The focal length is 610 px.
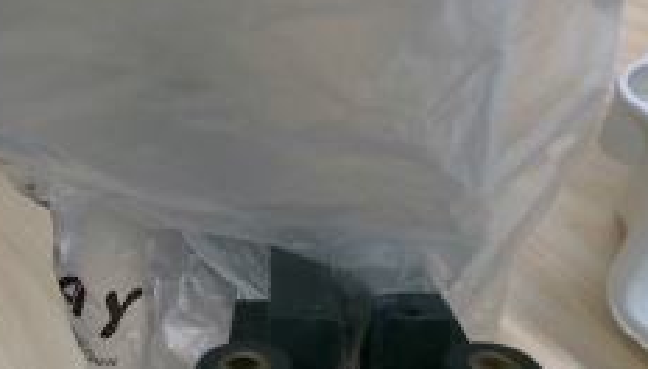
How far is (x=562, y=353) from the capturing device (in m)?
0.211

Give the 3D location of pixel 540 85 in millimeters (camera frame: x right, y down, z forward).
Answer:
(52, -24, 153)

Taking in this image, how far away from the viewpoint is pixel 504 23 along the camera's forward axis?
0.484 feet

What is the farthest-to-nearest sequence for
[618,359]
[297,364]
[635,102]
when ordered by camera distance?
[618,359], [635,102], [297,364]

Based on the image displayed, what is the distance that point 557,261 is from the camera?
0.231m

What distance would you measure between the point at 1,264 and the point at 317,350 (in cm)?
22.7

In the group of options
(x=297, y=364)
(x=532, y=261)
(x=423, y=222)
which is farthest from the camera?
(x=532, y=261)

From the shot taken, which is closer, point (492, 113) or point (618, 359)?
point (492, 113)

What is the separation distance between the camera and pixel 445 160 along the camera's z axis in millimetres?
137

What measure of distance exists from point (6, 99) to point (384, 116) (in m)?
0.093

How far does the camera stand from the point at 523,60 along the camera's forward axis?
0.150 metres

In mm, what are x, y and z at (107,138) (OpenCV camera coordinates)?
(-53, -11, 147)

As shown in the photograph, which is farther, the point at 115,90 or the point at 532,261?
the point at 532,261

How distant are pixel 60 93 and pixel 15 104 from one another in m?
0.013

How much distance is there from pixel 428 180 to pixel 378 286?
0.047 metres

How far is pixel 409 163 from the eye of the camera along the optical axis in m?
0.137

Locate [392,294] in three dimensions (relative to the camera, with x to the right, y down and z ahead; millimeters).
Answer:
(10, 16, 86)

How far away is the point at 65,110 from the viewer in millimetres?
147

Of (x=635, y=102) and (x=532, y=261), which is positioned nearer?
(x=635, y=102)

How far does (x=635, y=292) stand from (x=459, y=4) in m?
0.109

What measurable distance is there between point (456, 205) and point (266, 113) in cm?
4.8

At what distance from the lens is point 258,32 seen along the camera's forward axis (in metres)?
0.148

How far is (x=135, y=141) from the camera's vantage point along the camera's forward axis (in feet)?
0.480
